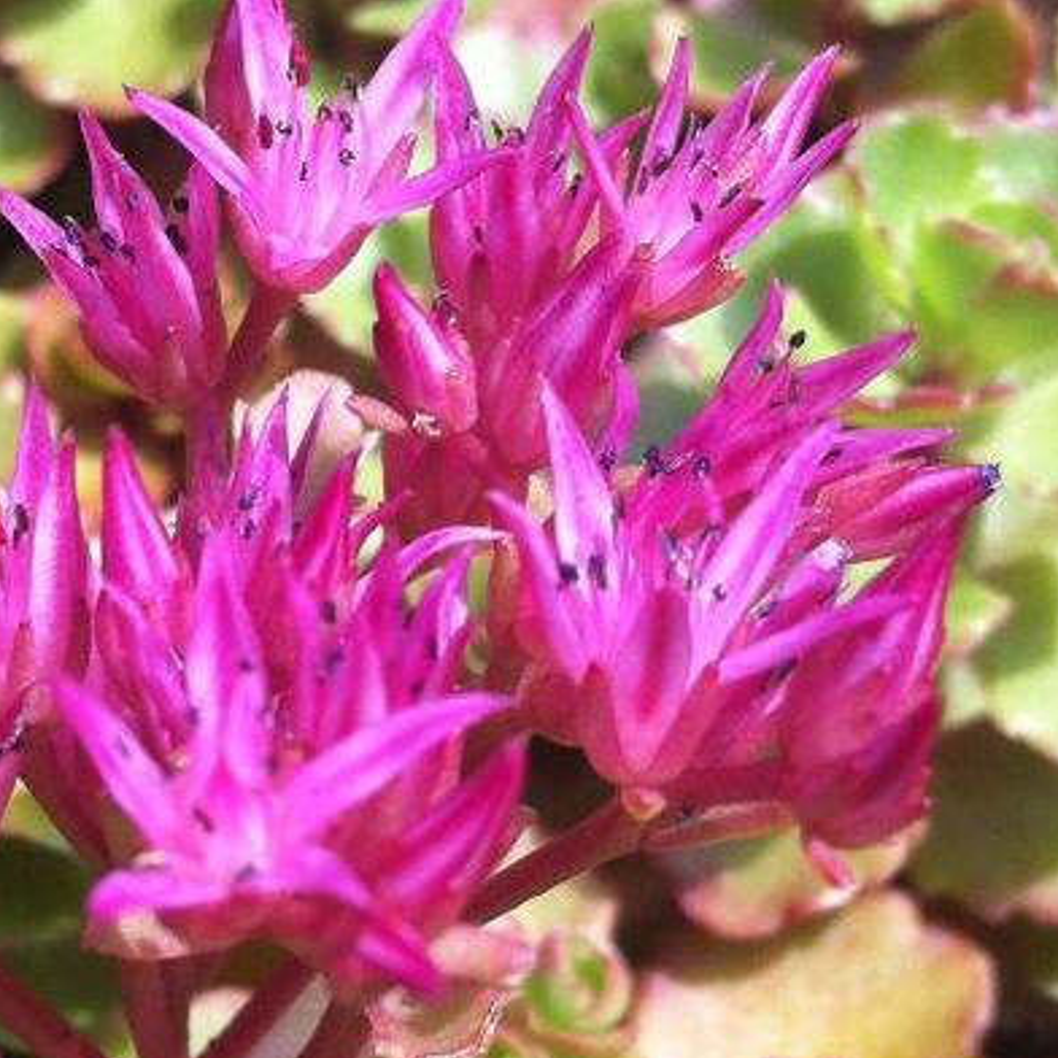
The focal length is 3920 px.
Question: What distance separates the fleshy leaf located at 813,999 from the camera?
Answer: 18.0 centimetres

